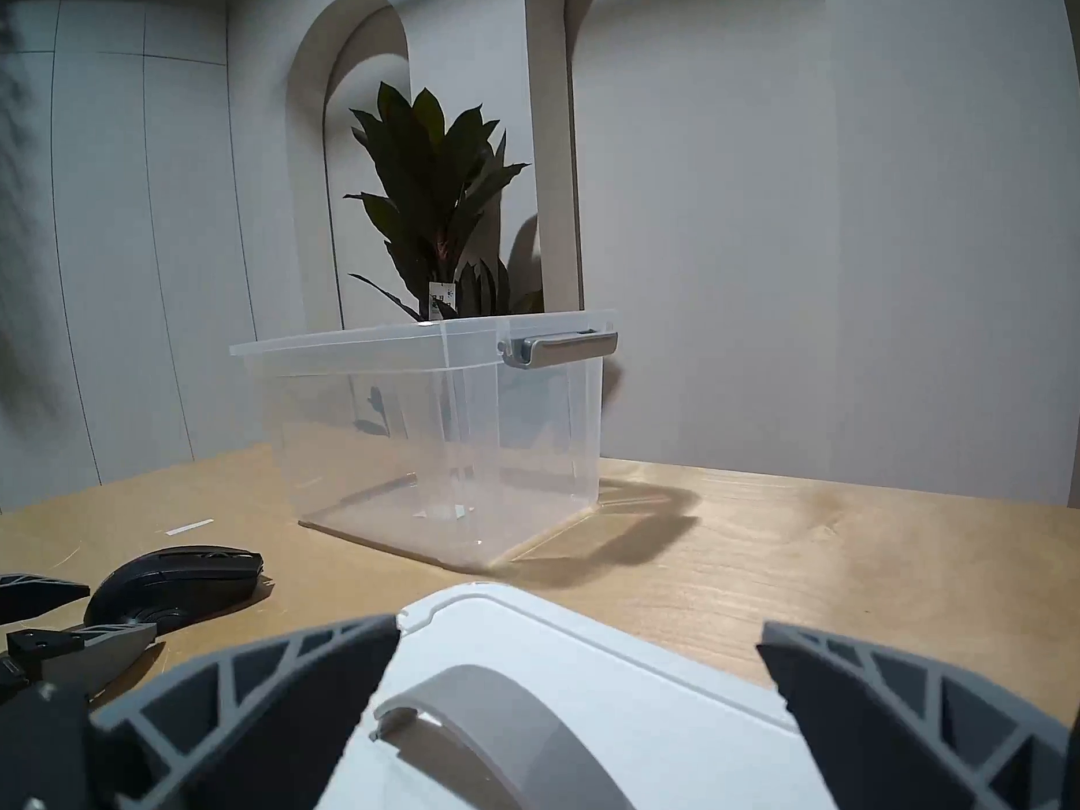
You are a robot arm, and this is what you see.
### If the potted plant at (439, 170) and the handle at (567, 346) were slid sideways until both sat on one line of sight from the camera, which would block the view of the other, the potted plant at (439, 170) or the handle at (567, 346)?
the handle

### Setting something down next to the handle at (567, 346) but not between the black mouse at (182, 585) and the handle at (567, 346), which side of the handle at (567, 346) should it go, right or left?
right

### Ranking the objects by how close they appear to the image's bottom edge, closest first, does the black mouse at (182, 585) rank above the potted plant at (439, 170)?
yes

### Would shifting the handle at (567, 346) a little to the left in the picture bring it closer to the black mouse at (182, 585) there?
yes

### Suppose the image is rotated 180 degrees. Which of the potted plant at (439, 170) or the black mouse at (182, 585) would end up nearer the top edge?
the black mouse

